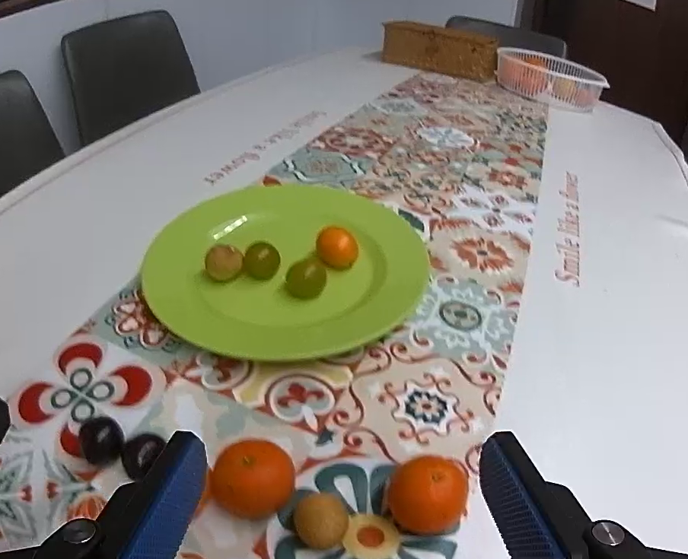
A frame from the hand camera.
Question: What distance separates the small brown fruit at (x=320, y=521) from the camera?
Answer: Approximately 19.2 cm.

Question: Which sits closer to the camera, point (x=517, y=358) or point (x=522, y=422), in this frame?
Answer: Point (x=522, y=422) sits closer.

Question: At what distance from the camera does point (x=375, y=473) appear?
Answer: 23.5 cm or so.

Question: Compute the depth of point (x=24, y=20) in camera coordinates.
Answer: Close to 76.4 cm.

Question: How far does the camera sit from point (x=214, y=288)?
Answer: Its depth is about 34.1 cm.

Question: Report the depth value at point (x=686, y=147).
Answer: 176.8 cm, roughly.

Question: From the camera, how far is point (x=53, y=179)?
Answer: Looks like 50.7 cm.

Question: How far would I have to move to get from the small brown fruit at (x=320, y=521) to point (x=522, y=422) in a straight line?
Answer: About 14.2 cm.

